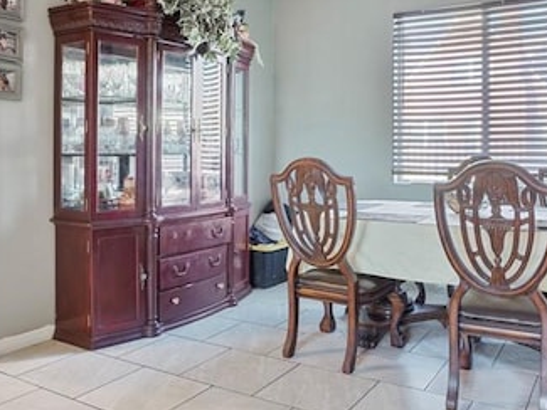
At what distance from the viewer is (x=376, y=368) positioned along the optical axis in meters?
2.84

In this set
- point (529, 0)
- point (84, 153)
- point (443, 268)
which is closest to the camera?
point (443, 268)

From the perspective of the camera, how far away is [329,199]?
2691 mm

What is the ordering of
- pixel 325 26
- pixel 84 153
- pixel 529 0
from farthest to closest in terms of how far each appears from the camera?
pixel 325 26, pixel 529 0, pixel 84 153

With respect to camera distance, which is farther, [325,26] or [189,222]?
[325,26]

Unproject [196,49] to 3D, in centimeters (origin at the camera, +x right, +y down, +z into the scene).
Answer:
(-50, -102, 347)

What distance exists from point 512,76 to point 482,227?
7.40 ft

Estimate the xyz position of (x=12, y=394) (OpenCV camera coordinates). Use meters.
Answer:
(-1.19, 0.86, 2.65)

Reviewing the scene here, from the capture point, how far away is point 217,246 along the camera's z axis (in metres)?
3.87

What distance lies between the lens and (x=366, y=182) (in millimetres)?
4752

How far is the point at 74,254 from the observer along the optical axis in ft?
10.6

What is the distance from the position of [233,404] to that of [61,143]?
1809mm

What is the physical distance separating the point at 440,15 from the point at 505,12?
519 mm

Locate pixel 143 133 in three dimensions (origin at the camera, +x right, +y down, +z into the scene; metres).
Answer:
(-0.78, -0.44, 3.28)

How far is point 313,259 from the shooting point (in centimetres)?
286

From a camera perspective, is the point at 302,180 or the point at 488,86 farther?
the point at 488,86

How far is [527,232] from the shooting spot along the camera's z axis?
2283 millimetres

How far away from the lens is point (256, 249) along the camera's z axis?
177 inches

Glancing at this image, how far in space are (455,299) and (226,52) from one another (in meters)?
2.19

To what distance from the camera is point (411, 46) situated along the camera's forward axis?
14.5ft

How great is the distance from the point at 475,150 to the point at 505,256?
197 centimetres

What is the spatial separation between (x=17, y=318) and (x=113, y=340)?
539 mm

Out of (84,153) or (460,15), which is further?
(460,15)
